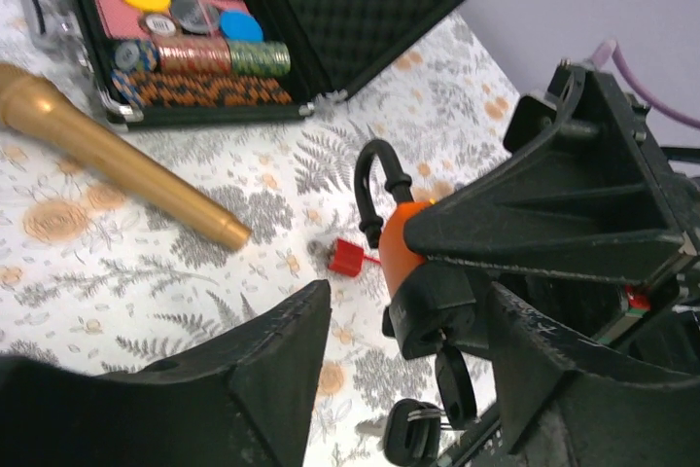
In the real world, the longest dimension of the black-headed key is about 0.025 metres.
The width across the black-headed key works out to 0.011 metres.
